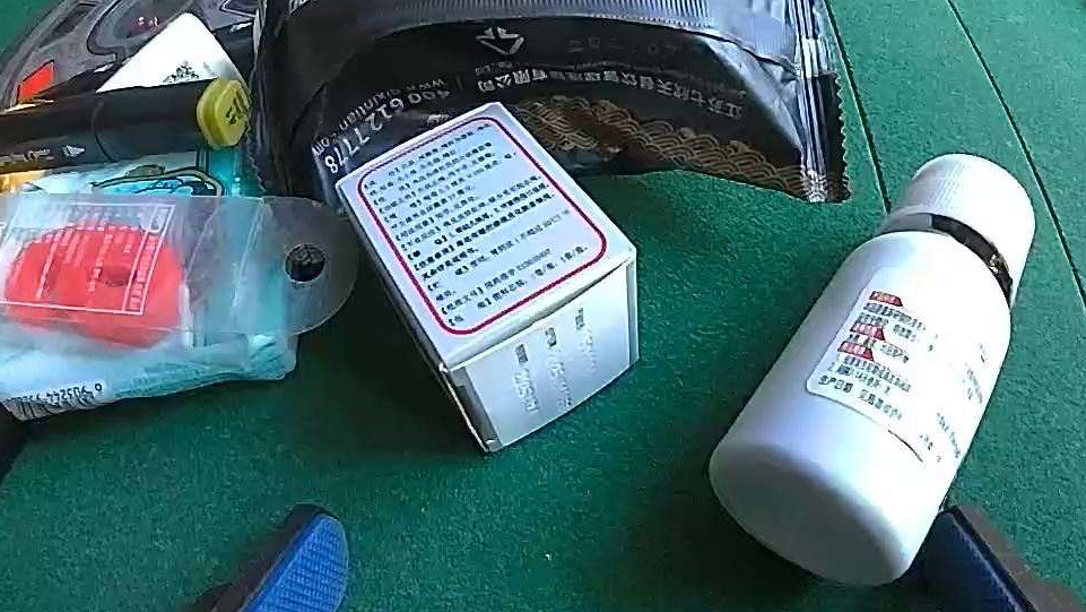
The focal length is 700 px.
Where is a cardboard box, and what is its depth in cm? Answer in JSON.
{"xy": [505, 270], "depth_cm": 10.2}
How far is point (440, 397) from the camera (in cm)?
12.9
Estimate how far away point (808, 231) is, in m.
0.153
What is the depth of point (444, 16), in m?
0.119
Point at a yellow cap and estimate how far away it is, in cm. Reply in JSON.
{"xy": [223, 108], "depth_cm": 11.6}
